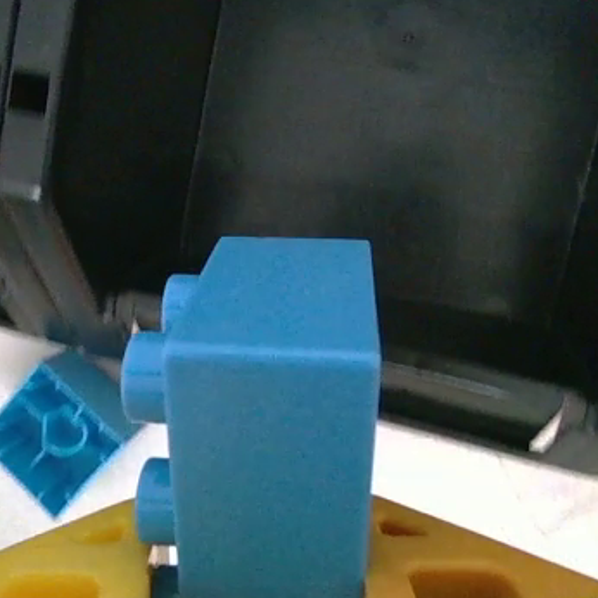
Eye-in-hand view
Pushing the bigger blue lego at pixel 258,374 to the blue lego brick at pixel 63,426 moves it, in depth from the camera, farther
In the frame, the blue lego brick at pixel 63,426 relative to the bigger blue lego at pixel 258,374 is on the left.
